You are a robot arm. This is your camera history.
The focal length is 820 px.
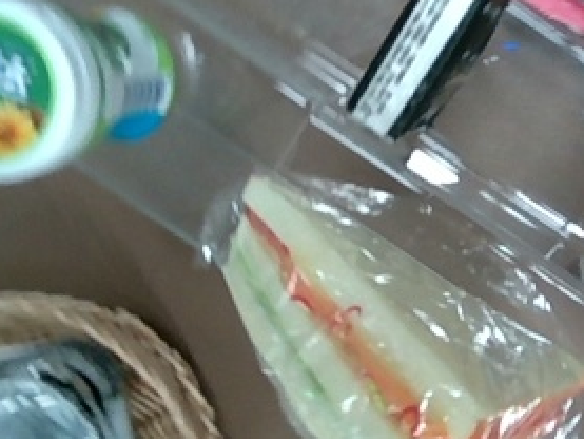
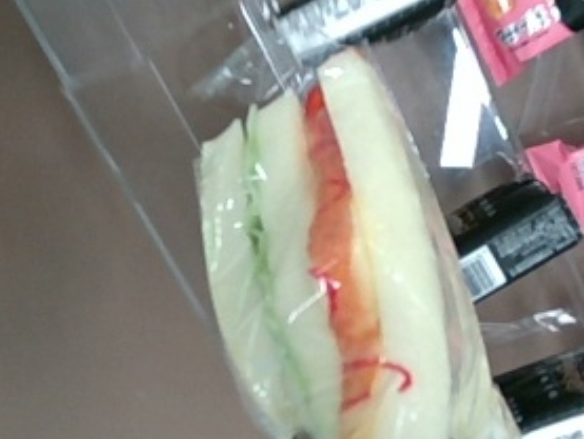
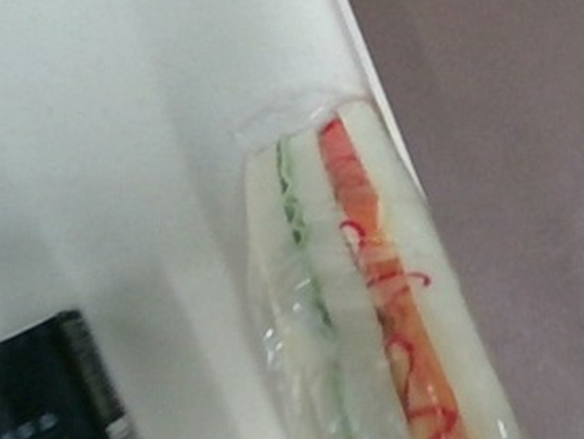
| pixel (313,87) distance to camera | 29.0 centimeters |
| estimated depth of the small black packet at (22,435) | 26.7 centimeters |
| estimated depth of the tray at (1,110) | 30.2 centimeters |
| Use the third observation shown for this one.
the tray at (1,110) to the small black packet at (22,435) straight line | 11.2 centimeters |
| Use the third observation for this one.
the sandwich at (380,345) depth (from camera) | 24.5 centimeters |
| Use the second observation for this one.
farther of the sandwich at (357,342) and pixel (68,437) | pixel (68,437) |
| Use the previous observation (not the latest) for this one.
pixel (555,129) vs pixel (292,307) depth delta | 32.5 centimeters |
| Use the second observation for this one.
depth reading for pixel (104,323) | 49.7 centimeters |
